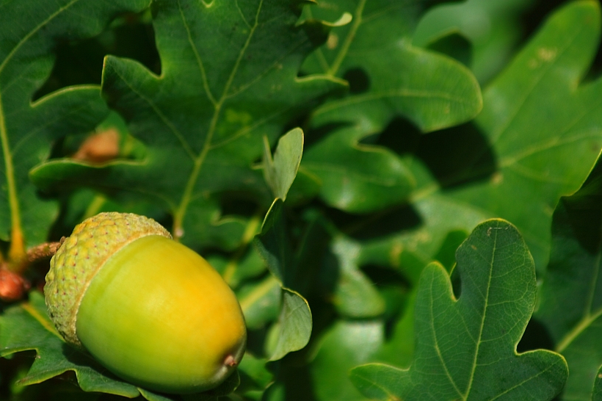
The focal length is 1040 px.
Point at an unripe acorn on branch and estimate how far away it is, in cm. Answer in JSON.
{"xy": [144, 305], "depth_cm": 13.6}
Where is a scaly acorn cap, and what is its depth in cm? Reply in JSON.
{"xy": [89, 262], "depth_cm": 14.2}
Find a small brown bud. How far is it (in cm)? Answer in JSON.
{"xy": [100, 147], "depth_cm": 17.2}
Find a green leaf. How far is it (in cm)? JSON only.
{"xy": [70, 358], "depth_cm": 14.7}
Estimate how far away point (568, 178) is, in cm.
17.3
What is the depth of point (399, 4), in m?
0.169
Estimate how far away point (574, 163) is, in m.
0.173
